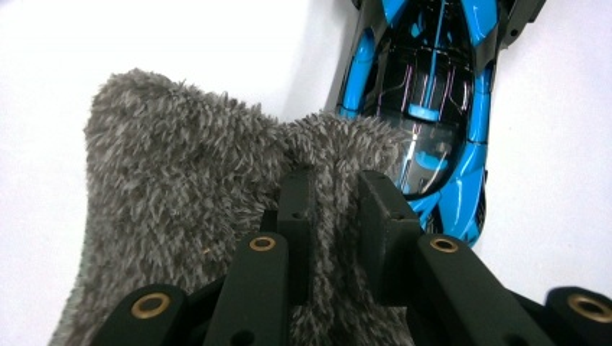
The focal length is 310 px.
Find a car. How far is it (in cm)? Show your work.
Pixel: (427, 42)
Edge pixels: (343, 78), (488, 117)
Size in the image = √((488 - 343)² + (117 - 78)²) = 150 px
Real size ≈ 6.2 cm
Distance from the camera = focal length · real size / size in the image = 310 · 6.2 / 150 = 12.8 cm
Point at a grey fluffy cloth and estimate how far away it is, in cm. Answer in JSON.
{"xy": [192, 156], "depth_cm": 9.8}
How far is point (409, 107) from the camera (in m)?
0.131
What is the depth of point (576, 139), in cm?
15.5
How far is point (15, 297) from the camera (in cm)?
13.1
